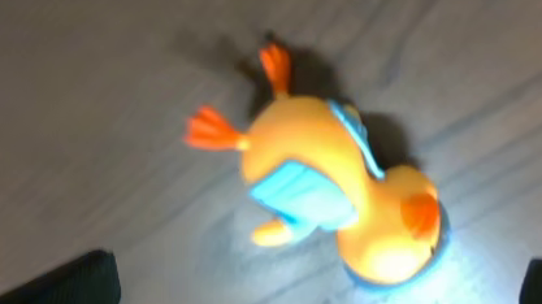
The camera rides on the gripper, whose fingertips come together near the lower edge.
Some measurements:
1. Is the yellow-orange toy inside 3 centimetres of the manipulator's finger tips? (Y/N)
N.
